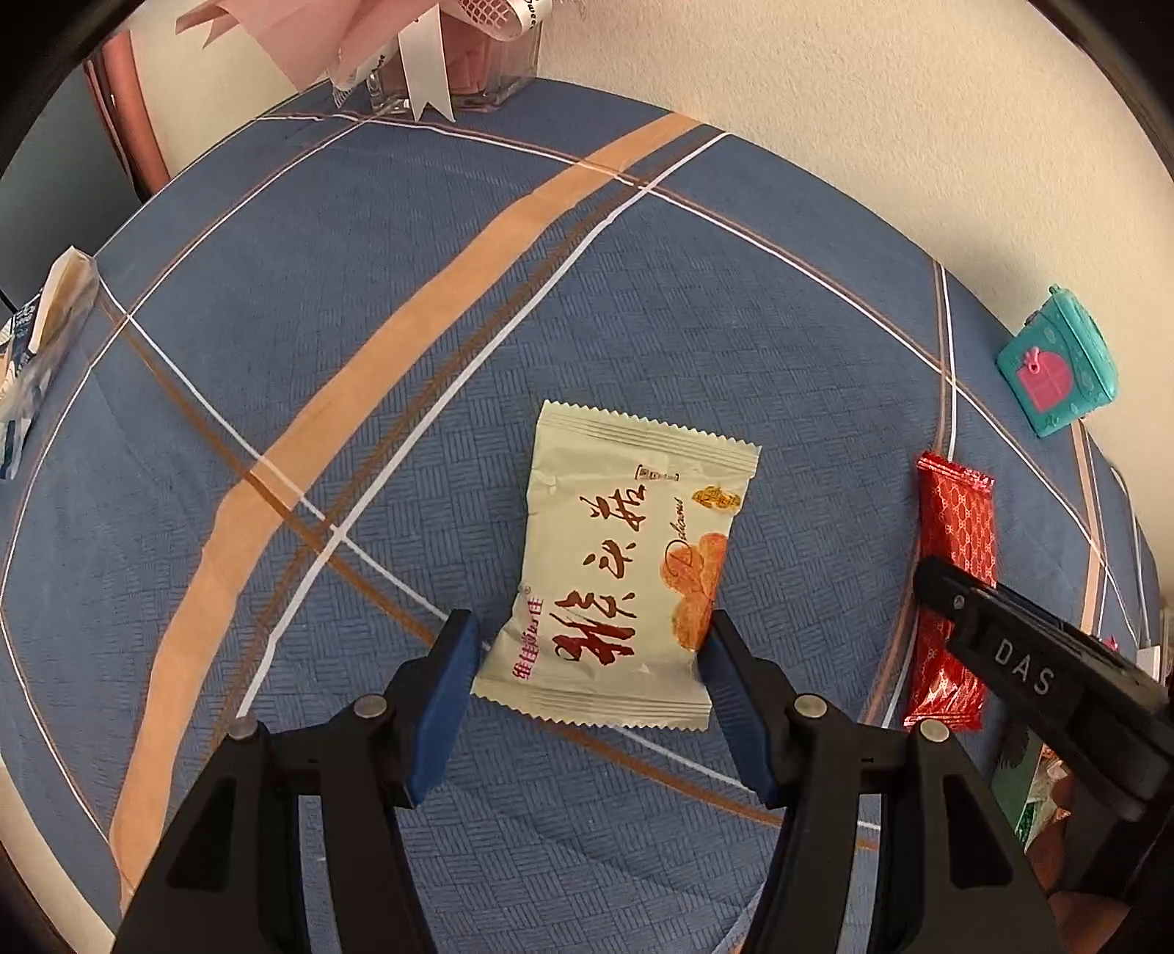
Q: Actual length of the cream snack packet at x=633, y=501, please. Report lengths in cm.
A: It's about 8.3 cm long.
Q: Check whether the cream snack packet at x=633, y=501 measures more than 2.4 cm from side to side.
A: yes
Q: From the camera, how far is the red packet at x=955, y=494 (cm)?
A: It's 14.4 cm away.
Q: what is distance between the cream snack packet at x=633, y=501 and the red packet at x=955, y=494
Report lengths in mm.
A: ~148 mm
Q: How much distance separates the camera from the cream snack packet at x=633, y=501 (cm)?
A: Maybe 11.4 cm.
